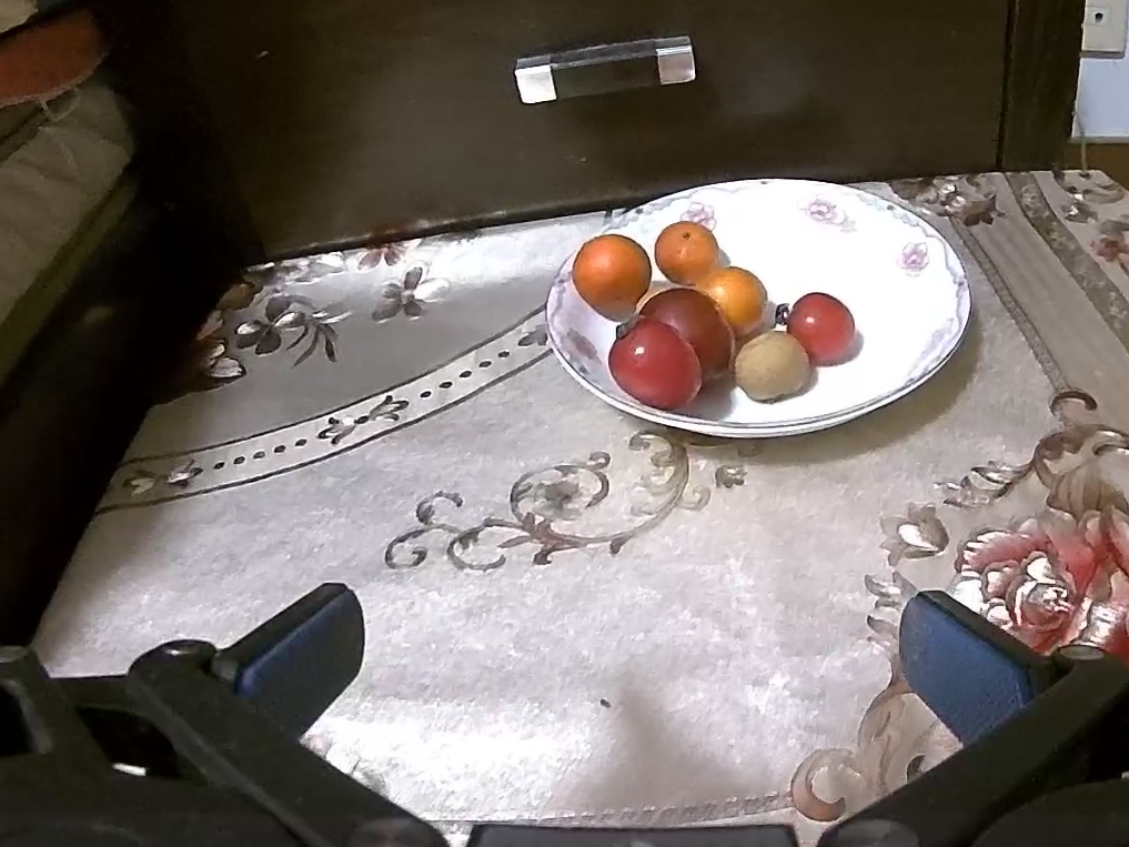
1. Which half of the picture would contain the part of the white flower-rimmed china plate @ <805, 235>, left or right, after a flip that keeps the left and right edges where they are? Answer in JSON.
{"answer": "right"}
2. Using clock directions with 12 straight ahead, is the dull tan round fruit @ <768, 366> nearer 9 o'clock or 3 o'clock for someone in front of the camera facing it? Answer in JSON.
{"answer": "9 o'clock"}
